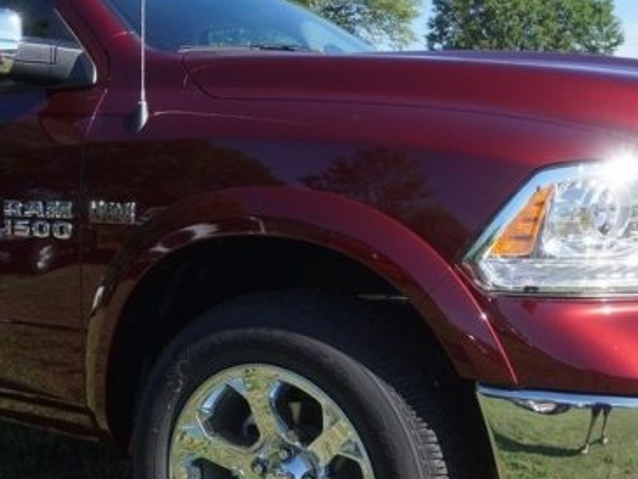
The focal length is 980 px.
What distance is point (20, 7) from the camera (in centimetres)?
302

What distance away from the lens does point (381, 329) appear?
7.44ft

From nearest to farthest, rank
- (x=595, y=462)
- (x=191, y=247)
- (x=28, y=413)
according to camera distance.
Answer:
1. (x=595, y=462)
2. (x=191, y=247)
3. (x=28, y=413)

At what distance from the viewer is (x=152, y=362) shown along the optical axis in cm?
278

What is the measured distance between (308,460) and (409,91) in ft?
2.91

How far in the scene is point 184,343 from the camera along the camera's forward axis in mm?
2471

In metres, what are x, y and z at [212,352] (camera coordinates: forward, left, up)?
(2.40, 0.26, -0.28)

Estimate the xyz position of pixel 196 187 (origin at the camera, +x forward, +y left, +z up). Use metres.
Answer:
(2.42, 0.30, 0.13)

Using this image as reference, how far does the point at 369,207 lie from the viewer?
218cm

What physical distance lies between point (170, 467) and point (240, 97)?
957mm

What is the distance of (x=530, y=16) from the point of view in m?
54.4

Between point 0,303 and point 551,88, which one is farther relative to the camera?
point 0,303

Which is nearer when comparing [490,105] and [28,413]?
[490,105]

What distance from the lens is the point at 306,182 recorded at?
2.26 meters

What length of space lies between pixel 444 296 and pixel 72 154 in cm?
116

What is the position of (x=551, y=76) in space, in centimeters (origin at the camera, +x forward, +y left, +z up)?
(220, -50, 35)

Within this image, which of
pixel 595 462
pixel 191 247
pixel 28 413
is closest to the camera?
pixel 595 462

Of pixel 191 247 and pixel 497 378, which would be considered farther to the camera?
pixel 191 247

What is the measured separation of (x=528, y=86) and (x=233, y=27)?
4.07 feet

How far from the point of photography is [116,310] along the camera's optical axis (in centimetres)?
256

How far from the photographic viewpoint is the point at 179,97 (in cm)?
253

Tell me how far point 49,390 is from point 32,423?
0.20 meters

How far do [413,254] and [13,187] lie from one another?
4.20 ft
